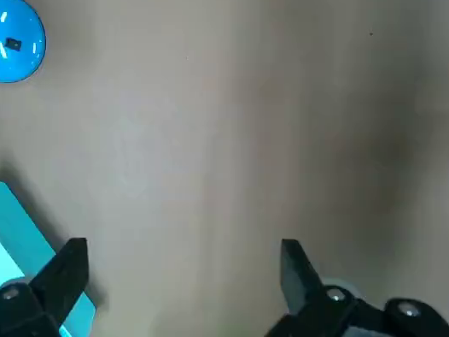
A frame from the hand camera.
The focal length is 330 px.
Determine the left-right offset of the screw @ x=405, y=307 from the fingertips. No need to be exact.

6 centimeters right

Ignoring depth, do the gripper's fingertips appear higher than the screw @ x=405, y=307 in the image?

yes

